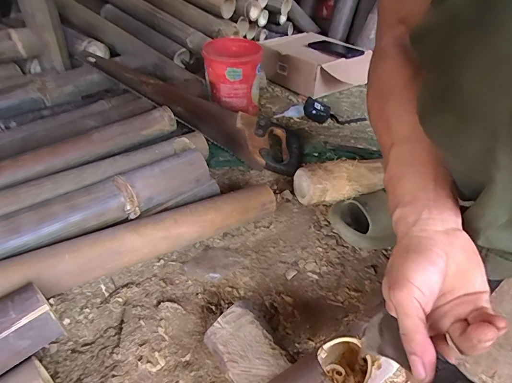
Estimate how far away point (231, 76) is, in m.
0.763
